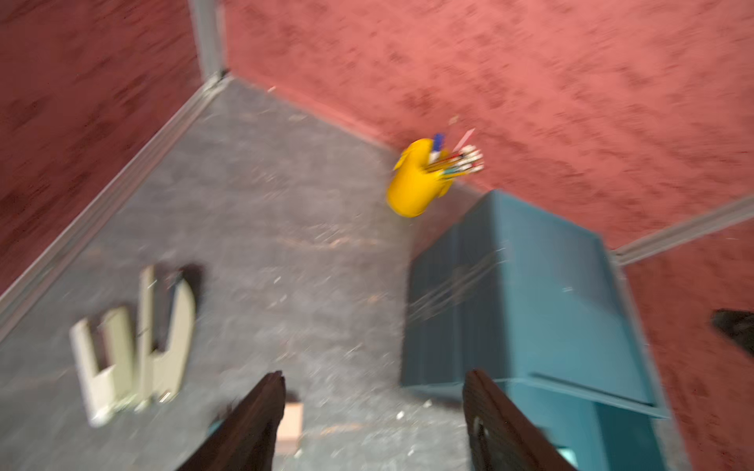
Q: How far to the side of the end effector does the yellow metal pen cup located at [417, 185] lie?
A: 0.081 metres to the right.
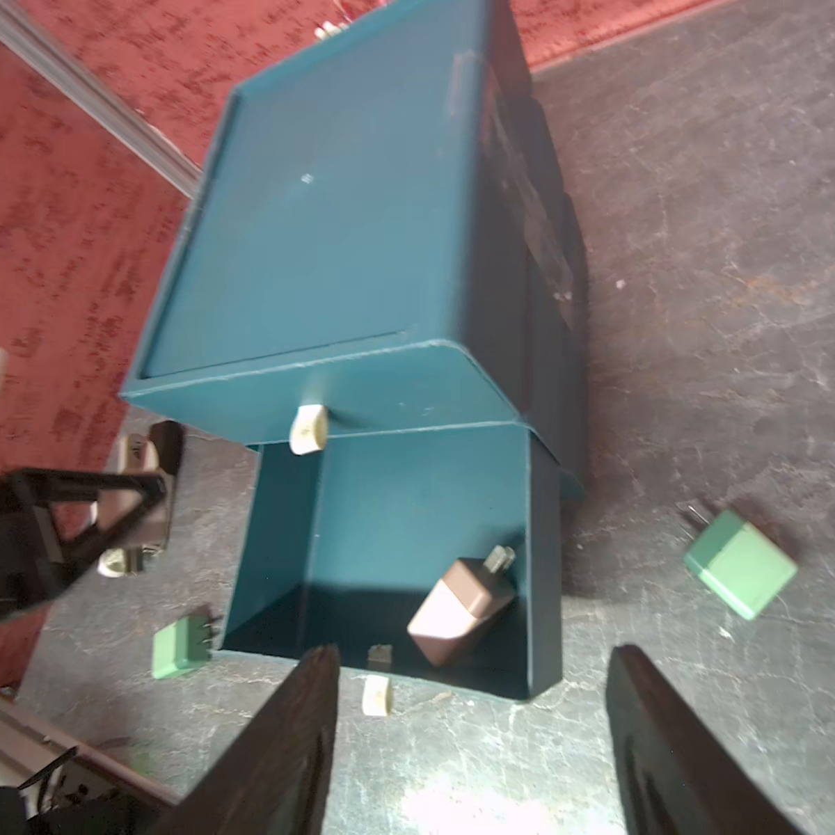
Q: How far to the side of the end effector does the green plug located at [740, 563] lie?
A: 0.154 metres to the right.
